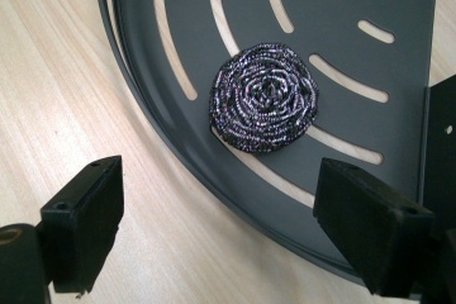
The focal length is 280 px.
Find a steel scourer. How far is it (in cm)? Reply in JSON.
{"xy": [265, 96], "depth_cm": 14.3}
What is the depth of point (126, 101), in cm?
19.1
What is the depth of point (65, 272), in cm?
6.7
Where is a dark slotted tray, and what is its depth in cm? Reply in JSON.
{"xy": [380, 70], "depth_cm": 17.8}
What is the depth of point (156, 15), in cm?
19.6
